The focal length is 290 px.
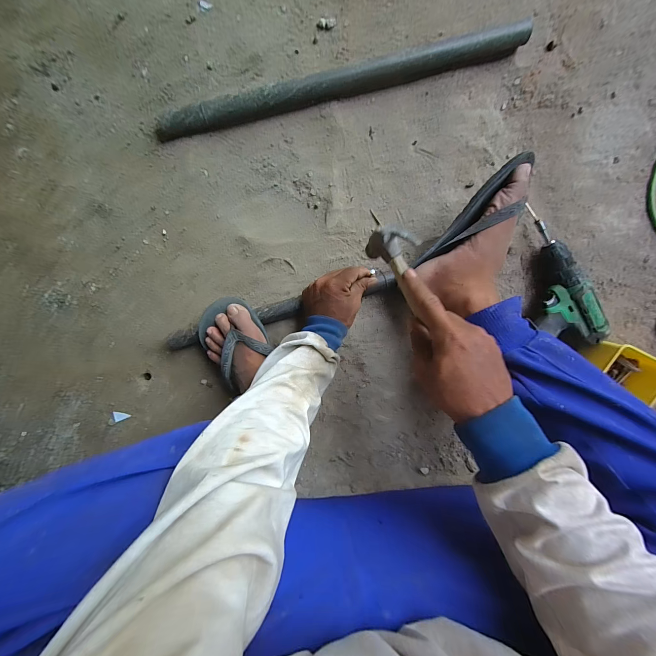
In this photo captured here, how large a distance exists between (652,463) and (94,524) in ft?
1.67

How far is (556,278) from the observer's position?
489 mm

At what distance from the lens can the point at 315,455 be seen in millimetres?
554

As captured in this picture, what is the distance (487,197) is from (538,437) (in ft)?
1.04

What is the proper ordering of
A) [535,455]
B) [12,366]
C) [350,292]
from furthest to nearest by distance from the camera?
[12,366] > [350,292] > [535,455]

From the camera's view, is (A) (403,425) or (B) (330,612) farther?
(A) (403,425)

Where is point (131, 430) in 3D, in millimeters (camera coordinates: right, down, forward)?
(-368, 193, 535)

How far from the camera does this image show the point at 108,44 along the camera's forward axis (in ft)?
1.41

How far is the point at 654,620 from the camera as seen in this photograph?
7.58 inches

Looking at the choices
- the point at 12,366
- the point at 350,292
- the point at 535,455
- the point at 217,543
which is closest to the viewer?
the point at 217,543

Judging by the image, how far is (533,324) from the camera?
48.7 cm

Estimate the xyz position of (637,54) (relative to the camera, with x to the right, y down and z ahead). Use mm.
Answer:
(502, -444, 463)

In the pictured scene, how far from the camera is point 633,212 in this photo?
504 millimetres

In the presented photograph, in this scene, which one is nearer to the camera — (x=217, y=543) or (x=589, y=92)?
(x=217, y=543)

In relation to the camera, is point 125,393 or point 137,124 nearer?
point 137,124

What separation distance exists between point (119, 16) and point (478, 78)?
0.56 metres

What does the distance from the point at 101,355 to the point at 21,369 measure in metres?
0.12

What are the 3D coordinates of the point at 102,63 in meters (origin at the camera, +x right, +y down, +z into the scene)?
(-0.342, -0.402, 0.434)

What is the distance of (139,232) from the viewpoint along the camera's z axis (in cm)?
47.5

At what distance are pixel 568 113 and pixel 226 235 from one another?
23.89 inches

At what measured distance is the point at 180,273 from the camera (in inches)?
19.36

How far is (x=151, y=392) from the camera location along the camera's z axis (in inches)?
20.91

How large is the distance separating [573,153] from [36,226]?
0.90 metres
